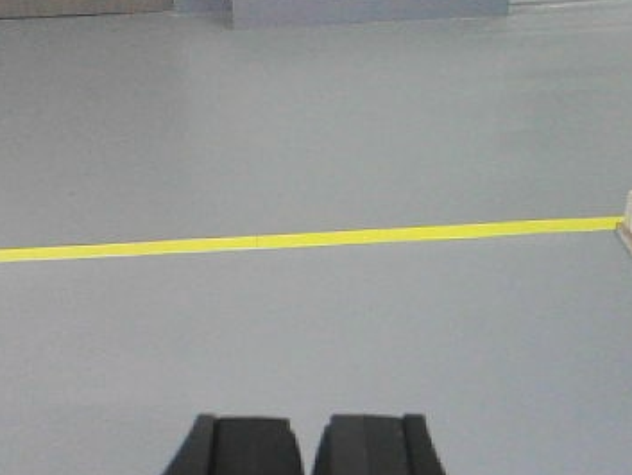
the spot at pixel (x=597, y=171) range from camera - 2.1 m
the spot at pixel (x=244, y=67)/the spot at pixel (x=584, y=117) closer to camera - the spot at pixel (x=584, y=117)
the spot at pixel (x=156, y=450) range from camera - 1.4 m
